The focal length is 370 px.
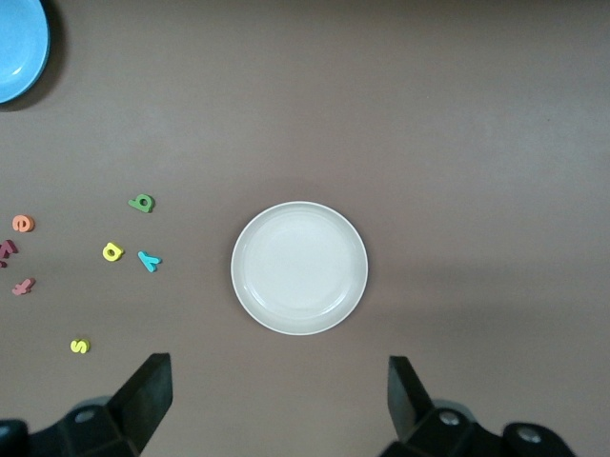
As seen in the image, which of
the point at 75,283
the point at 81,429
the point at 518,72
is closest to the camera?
the point at 81,429

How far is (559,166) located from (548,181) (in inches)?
1.04

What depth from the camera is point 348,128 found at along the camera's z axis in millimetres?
535

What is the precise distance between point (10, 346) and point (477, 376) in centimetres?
73.8

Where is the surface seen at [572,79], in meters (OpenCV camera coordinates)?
(0.381, -0.217, 0.525)

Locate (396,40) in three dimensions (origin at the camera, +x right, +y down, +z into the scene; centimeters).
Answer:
(12.7, -26.9, 52.0)

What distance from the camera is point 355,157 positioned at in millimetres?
540

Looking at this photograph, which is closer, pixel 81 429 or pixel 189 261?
pixel 81 429

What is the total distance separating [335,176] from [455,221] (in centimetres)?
19.1

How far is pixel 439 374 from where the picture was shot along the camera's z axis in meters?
0.579

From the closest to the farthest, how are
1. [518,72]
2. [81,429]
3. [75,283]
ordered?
[81,429], [518,72], [75,283]

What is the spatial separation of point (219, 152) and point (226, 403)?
0.394m

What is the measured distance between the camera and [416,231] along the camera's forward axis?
0.552 metres

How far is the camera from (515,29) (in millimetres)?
518

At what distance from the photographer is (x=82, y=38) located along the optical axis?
0.522m

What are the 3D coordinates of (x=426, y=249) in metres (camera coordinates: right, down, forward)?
(0.179, 0.030, 0.555)

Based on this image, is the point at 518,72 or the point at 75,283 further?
the point at 75,283

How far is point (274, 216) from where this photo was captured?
0.535 m

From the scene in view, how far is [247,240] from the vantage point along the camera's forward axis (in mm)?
536

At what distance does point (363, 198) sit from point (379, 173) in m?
0.043

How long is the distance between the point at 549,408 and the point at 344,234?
437 millimetres

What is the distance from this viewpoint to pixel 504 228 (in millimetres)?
551
